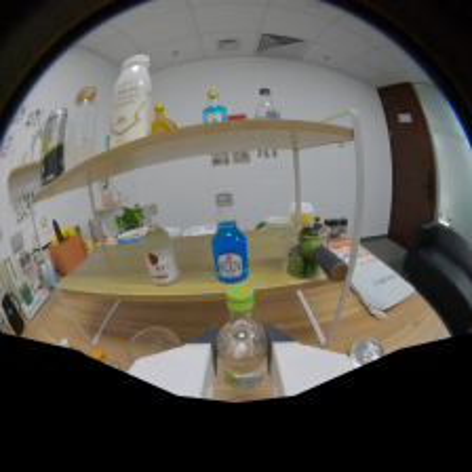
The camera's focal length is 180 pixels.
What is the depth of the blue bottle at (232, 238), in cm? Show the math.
True size ≈ 3.4 cm
Edges: (213, 240), (245, 237)
Size in pixels = √((245 - 213)² + (240 - 237)²) = 32 px
Depth = focal length · true size / size in pixels = 180 · 3.4 / 32 = 19.1 cm
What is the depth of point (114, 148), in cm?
13.4
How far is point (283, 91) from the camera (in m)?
1.536
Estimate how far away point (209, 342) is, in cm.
9.8
